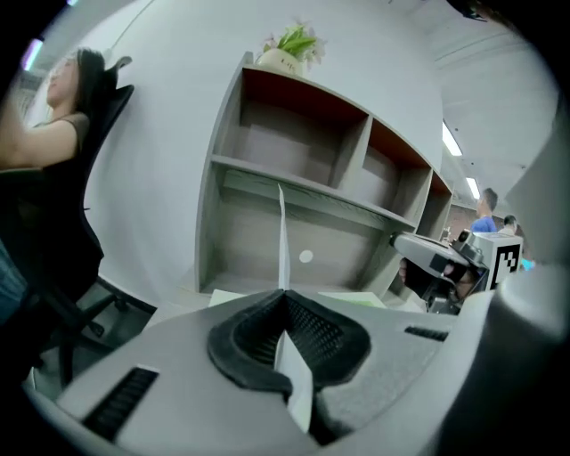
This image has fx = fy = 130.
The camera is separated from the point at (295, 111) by 31.9 cm.
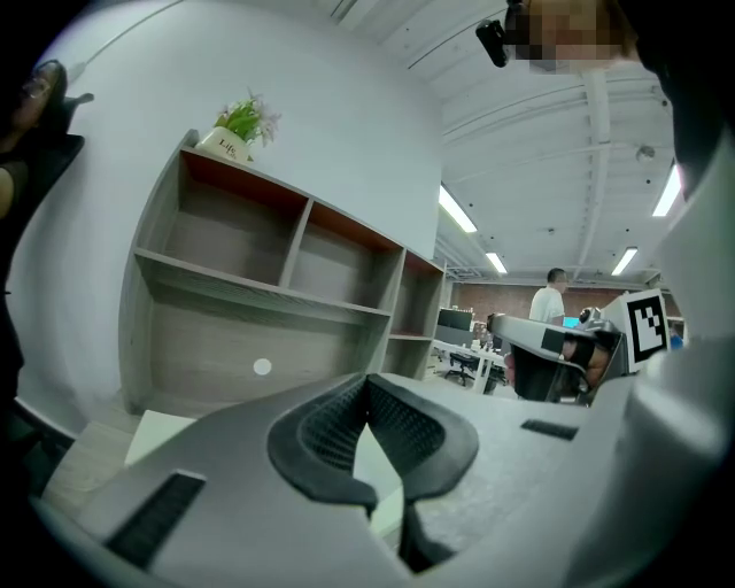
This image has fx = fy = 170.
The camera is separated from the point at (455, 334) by 249.1 cm.
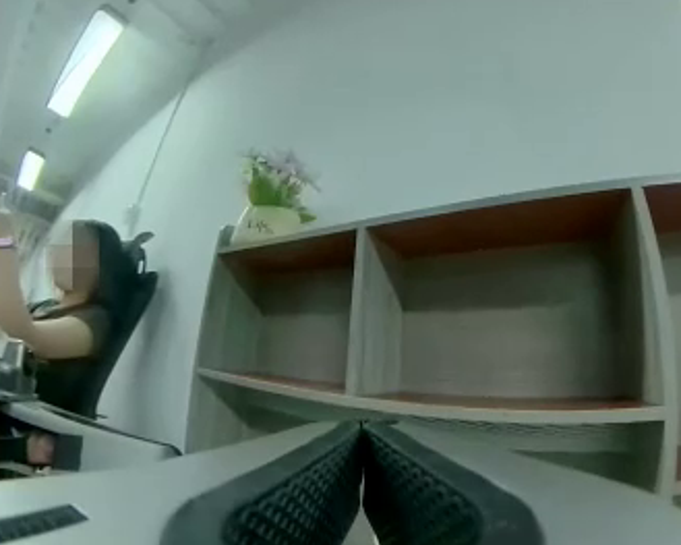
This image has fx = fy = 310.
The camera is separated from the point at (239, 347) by 57.9 cm.
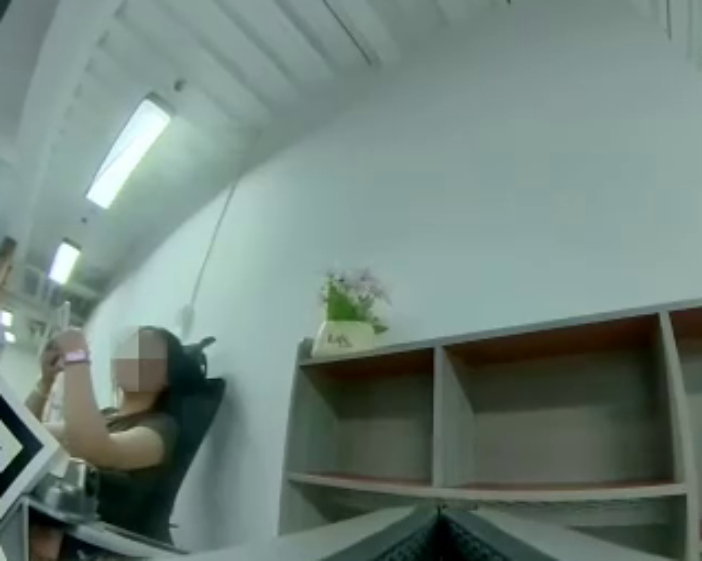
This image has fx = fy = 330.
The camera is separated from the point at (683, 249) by 39.0 cm.
